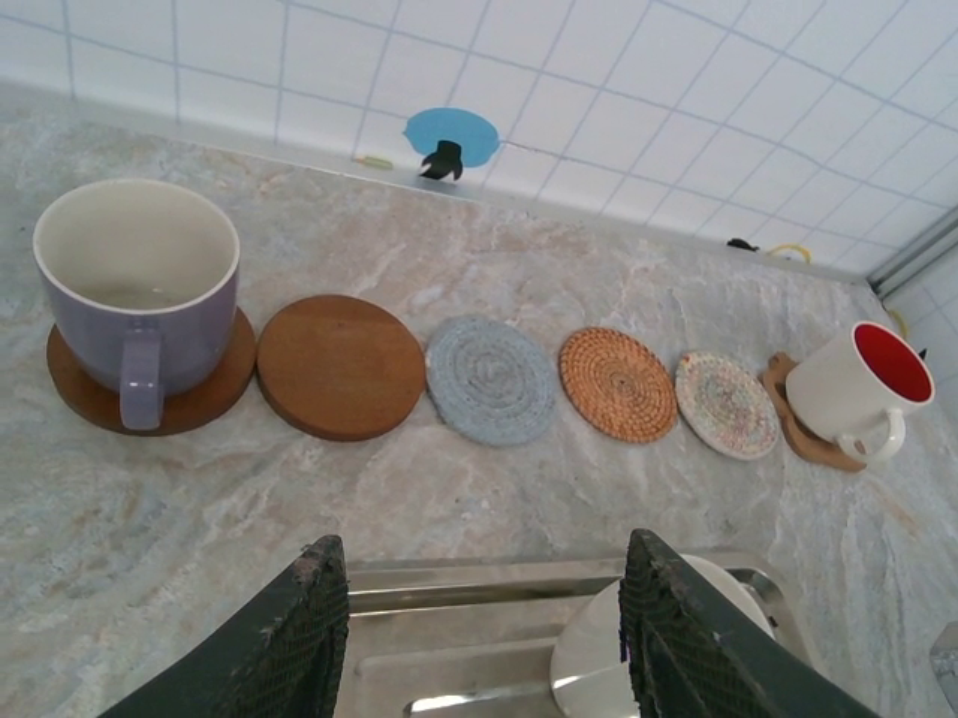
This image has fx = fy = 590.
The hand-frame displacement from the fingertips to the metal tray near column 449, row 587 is 1.7 cm to the left, 18.9 cm down and 16.2 cm forward.
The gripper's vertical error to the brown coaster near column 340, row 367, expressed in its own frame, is 10.5 cm down.
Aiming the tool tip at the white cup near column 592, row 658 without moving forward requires 5.6 cm to the right and 19.6 cm down.
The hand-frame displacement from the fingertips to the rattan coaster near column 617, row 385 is 11.0 cm to the right, 16.0 cm down and 34.0 cm forward.
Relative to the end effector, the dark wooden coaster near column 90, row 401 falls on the left.
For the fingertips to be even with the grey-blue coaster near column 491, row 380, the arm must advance 30.2 cm.
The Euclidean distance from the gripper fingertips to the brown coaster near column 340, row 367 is 30.0 cm.
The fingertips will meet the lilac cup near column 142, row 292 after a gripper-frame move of 20.1 cm to the left, 4.9 cm down and 25.5 cm forward.
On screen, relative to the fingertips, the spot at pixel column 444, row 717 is lower.
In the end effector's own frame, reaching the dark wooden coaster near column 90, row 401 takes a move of 21.2 cm to the left, 9.1 cm down and 19.9 cm forward.
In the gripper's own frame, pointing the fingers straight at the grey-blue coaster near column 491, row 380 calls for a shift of 0.8 cm to the right and 13.5 cm down.
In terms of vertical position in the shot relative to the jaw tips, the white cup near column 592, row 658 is further down.
